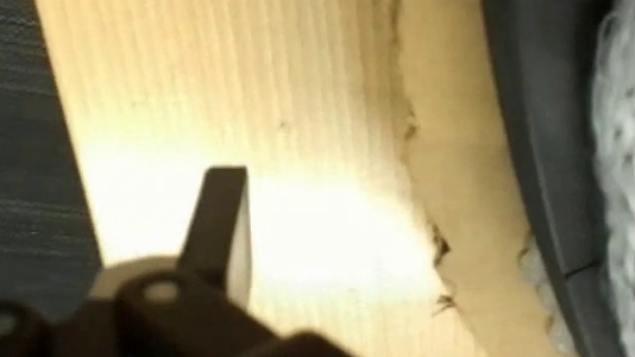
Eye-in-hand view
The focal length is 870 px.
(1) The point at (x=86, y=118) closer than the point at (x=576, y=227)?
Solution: Nope.
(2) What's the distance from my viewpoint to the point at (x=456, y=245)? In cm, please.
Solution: 20.3 cm.
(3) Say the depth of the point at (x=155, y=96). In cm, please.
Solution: 23.3 cm.
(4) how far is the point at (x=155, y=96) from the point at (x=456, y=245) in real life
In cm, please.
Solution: 8.9 cm.
